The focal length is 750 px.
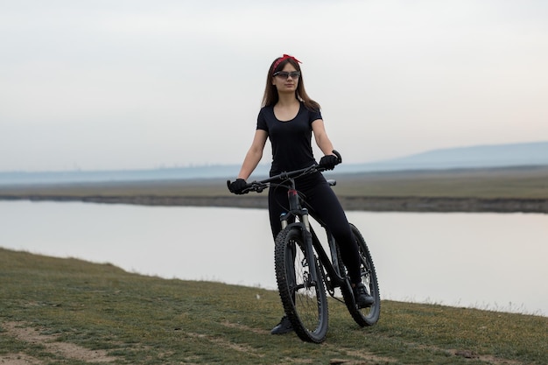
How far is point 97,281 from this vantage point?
45.2 ft

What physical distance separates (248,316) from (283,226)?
2214 millimetres

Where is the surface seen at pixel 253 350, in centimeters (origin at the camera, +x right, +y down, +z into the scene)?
(-19, 151, 676)

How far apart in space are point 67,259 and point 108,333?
49.7ft

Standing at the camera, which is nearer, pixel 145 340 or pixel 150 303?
pixel 145 340

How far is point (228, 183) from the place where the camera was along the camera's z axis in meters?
6.84

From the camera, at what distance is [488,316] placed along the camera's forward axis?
9188mm

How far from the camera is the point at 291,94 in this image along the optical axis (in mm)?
7168

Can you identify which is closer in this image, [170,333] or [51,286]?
[170,333]

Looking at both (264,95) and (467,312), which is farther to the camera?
(467,312)

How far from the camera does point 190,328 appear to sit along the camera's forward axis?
8.00 meters

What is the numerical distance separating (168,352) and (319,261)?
1694 mm

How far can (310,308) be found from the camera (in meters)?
7.04

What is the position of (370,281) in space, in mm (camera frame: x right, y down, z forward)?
(1065, 1089, 8273)

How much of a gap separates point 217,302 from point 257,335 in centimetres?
281

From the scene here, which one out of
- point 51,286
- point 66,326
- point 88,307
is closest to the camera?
point 66,326

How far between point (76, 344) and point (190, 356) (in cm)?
136

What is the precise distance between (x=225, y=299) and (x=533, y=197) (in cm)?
6354

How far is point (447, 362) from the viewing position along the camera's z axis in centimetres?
604

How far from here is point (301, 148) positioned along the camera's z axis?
7070 millimetres

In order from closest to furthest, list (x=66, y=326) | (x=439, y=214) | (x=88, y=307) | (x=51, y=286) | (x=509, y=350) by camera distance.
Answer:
(x=509, y=350), (x=66, y=326), (x=88, y=307), (x=51, y=286), (x=439, y=214)

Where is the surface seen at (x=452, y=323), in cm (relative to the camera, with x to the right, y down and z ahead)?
(194, 153, 817)

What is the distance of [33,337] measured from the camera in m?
7.64
